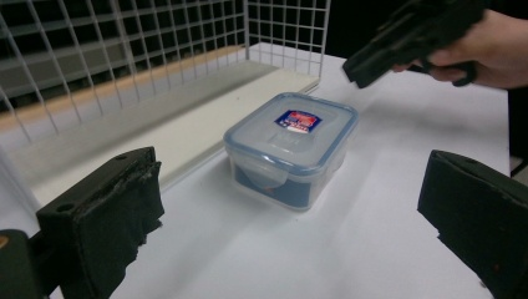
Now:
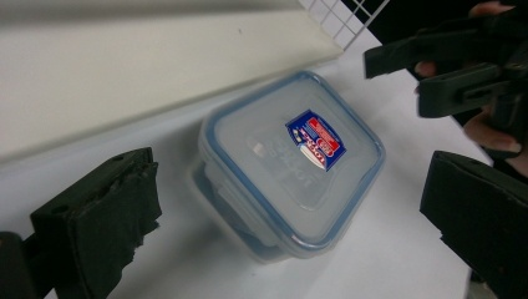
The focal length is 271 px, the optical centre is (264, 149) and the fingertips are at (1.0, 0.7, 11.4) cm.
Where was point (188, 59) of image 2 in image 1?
[211, 124]
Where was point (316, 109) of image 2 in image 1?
[294, 107]
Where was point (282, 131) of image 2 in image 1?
[272, 125]
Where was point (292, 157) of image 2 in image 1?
[282, 134]
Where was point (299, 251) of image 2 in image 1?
[302, 174]
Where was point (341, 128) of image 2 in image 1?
[316, 111]
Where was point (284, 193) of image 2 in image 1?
[283, 150]
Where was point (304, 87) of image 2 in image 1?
[283, 101]
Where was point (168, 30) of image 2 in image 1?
[194, 116]
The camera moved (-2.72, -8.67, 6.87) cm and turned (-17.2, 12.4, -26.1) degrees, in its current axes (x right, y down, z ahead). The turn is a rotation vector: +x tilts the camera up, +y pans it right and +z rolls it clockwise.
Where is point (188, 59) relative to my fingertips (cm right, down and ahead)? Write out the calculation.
In image 1: (211, 124)
Lens distortion: small
With the camera's turn undone = (211, 124) rotated by (17.2, -12.4, 26.1) degrees = (180, -5)
Parallax in y = -5 - 59 = -64 px
Pixels from centre = -5 - 149 = -154 px
Depth = (focal length * move down - pixels from centre * move ahead) / parallax = (271 * (-8.67) - (-154) * 6.87) / (-64) = (-2349.57 - (-1057.98)) / (-64) = -1291.59 / (-64) = 20.2 cm
Right of the camera = (x - centre x) * depth / focal length = (188 - 264) * 20.2 / 271 = -5.7 cm
Down from the camera = (y - centre y) * depth / focal length = (59 - 149) * 20.2 / 271 = -6.7 cm
Offset = (right, down, depth) - fingertips = (-5.7, -6.7, 20.2) - (1.0, 0.7, 11.4) = (-6.7, -7.4, 8.8) cm
Between the fingers? no
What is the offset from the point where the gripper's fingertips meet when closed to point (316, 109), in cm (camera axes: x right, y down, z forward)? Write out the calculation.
In image 1: (294, 107)
Lens distortion: small
With the camera's turn undone = (294, 107) rotated by (17.2, -12.4, 26.1) degrees = (273, 26)
Parallax in y = 26 - 109 = -83 px
Pixels from centre = 26 - 149 = -123 px
Depth = (focal length * move down - pixels from centre * move ahead) / parallax = (271 * (-8.67) - (-123) * 6.87) / (-83) = (-2349.57 - (-845.01)) / (-83) = -1504.56 / (-83) = 18.1 cm
Right of the camera = (x - centre x) * depth / focal length = (316 - 264) * 18.1 / 271 = 3.5 cm
Down from the camera = (y - centre y) * depth / focal length = (109 - 149) * 18.1 / 271 = -2.7 cm
Offset = (right, down, depth) - fingertips = (3.5, -2.7, 18.1) - (1.0, 0.7, 11.4) = (2.5, -3.4, 6.7) cm
Between the fingers? no
